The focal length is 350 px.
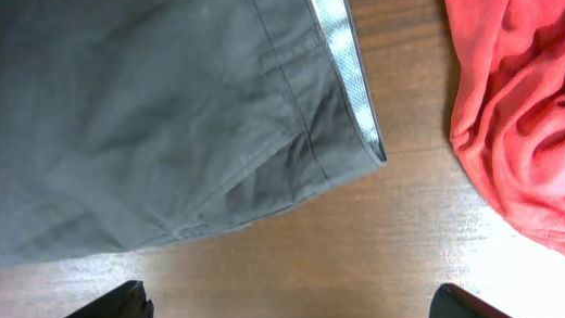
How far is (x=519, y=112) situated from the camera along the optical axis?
0.20 metres

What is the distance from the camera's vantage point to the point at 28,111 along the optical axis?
291mm

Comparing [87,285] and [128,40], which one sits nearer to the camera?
[128,40]

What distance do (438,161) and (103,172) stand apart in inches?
10.19

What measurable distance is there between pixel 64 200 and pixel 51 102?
0.273ft

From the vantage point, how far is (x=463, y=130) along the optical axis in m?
0.22

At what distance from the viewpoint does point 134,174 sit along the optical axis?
0.28 meters

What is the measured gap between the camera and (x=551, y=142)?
0.21 meters

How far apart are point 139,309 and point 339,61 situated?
191 millimetres

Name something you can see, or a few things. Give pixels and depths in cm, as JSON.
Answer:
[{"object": "red garment", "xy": [542, 97], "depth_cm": 19.8}, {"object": "shorts", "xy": [140, 118], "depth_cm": 27.3}]

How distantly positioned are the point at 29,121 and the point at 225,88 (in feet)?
0.56

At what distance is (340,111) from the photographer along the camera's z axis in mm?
240

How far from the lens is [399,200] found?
0.26 meters

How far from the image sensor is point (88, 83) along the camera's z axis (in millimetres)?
275

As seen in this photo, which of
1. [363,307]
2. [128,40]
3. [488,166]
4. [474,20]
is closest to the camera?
[474,20]

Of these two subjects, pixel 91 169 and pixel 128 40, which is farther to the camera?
pixel 91 169

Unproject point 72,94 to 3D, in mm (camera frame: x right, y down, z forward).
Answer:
(-165, -50, 280)

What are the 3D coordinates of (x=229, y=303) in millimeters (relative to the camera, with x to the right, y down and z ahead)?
(-48, 131, 316)
